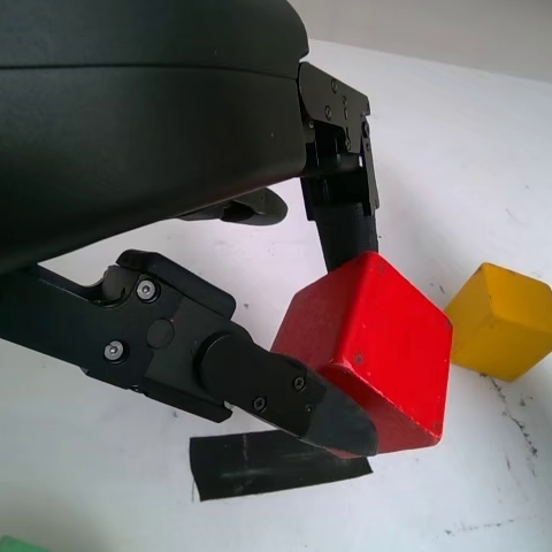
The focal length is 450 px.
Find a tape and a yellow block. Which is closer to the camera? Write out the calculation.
Tape: pixel (268, 464), depth ~ 20.8 cm
Yellow block: pixel (506, 321), depth ~ 23.4 cm
Compare the depths: 20.8 < 23.4
Answer: tape
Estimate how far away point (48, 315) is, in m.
0.073
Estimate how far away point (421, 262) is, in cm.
31.9
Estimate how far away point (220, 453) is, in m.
0.206
